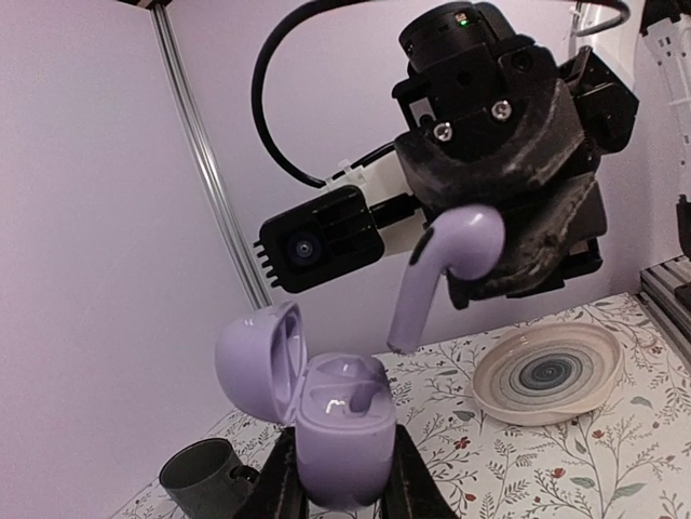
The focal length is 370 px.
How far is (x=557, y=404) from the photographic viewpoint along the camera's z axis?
12.18 inches

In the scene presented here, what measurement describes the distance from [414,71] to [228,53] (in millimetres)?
636

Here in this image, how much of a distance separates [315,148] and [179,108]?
0.354 m

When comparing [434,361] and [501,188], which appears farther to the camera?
[434,361]

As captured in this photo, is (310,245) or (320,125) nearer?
(310,245)

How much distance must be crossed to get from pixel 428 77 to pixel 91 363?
1.819ft

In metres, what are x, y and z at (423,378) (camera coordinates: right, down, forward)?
(0.118, 0.180, 0.507)

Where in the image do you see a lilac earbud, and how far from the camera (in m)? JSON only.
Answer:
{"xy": [432, 271], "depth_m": 0.064}

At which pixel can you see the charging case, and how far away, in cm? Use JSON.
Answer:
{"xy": [344, 427], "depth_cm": 6.1}

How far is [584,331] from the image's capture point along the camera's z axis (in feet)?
1.301

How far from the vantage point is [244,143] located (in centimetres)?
71.9

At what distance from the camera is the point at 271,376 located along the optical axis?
0.067 m

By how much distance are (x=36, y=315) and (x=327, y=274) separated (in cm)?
47.7

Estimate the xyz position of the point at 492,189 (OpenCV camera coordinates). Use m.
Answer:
(0.027, -0.012, 0.062)

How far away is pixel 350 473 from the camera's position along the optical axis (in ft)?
0.200

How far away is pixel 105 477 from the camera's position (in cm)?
38.7

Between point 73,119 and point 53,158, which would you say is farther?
point 73,119

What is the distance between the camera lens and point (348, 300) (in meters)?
0.712

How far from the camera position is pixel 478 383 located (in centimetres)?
40.7
